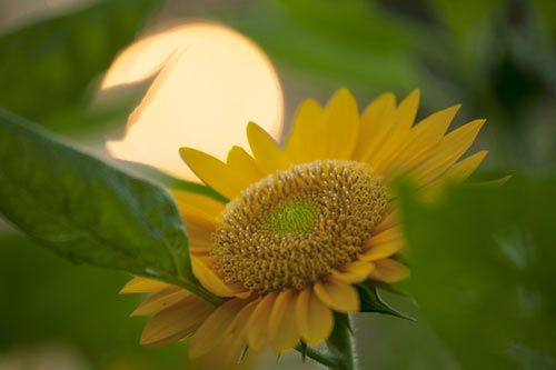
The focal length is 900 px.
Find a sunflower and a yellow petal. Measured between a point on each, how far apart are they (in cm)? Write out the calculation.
Sunflower: pixel (303, 222), depth: about 36.3 cm
Yellow petal: pixel (396, 133), depth: about 33.8 cm
Offset across the image: about 4.9 cm
Depth offset = 36.3 - 33.8 = 2.5 cm
Total distance = sqrt(offset across the image^2 + depth offset^2) = sqrt(4.9^2 + 2.5^2) = 5.5 cm
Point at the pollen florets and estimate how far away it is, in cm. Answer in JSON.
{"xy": [298, 225], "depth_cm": 36.2}
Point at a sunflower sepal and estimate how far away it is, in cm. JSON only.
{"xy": [377, 301], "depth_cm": 31.4}
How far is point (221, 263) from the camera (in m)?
0.353
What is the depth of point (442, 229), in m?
0.243
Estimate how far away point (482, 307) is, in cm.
24.8
